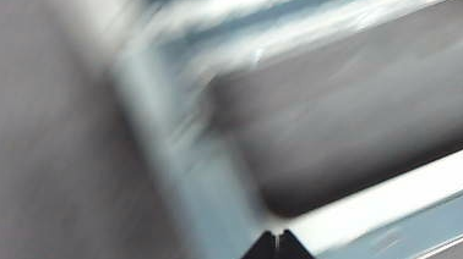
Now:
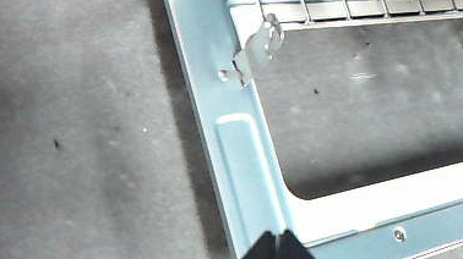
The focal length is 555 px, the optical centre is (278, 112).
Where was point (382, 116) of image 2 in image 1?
[391, 114]
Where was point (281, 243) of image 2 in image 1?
on the gripper
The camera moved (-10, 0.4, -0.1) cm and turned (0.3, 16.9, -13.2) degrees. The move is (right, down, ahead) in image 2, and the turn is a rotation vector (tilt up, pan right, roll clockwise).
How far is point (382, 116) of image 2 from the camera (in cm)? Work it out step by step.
Same point in image 1: (391, 114)
Lens distortion: small
With the camera's turn undone = (391, 114) rotated by (-0.3, -16.9, 13.2) degrees = (223, 123)
Parallax in x = 223 - 382 = -159 px
Pixels from centre = 223 - 278 = -55 px
Depth = (focal length × move right - pixels from centre × move ahead) / parallax = (555 × (-10) - (-55) × (-0.1)) / (-159) = (-5550 - 5.5) / (-159) = -5555.5 / (-159) = 34.9 cm
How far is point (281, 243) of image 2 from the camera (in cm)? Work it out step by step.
Same point in image 1: it moves with the camera, so can't triangulate
Depth ≈ 11.3 cm
